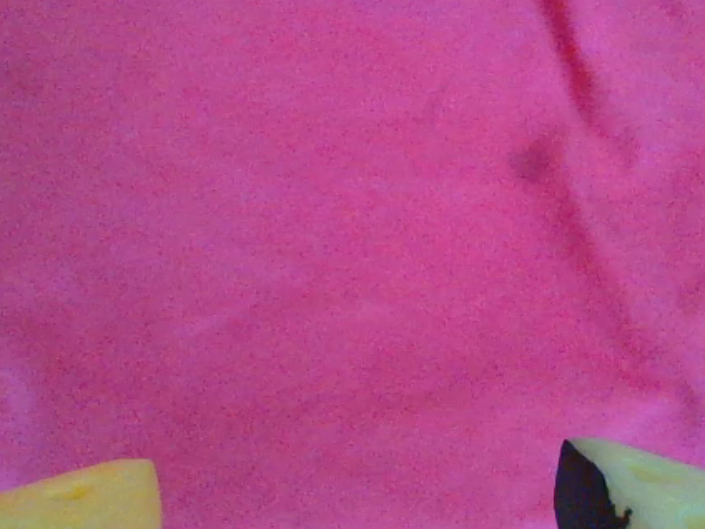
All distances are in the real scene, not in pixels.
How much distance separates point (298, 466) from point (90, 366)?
0.232ft

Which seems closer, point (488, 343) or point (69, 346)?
point (69, 346)

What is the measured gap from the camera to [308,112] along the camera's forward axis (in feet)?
0.631

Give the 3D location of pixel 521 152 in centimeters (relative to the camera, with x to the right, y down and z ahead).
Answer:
(5.9, -3.9, 22.6)

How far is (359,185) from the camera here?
202 millimetres

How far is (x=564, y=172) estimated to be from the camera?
235 millimetres

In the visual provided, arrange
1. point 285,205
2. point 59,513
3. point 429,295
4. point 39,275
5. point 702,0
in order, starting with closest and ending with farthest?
point 59,513 → point 39,275 → point 285,205 → point 429,295 → point 702,0

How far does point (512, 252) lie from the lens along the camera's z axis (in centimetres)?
23.0

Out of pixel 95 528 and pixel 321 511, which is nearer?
pixel 95 528

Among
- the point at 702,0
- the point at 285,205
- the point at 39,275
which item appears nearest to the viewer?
the point at 39,275

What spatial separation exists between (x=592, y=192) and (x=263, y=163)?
0.417ft

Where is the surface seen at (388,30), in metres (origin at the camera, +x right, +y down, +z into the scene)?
(0.011, -0.072, 0.199)

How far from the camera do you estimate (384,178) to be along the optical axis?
0.675 feet

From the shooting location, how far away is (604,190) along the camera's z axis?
0.245 m

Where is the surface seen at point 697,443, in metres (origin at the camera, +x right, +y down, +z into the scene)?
(0.148, 0.077, 0.284)

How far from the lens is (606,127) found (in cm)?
24.1

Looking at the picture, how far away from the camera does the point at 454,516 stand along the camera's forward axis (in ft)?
0.768

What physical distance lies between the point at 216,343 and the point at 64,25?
3.72 inches

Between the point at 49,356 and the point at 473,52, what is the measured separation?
0.518 feet

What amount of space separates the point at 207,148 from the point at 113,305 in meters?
0.050

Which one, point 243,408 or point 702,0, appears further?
point 702,0

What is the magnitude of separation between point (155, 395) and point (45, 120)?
0.079 metres

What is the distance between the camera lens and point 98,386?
178mm
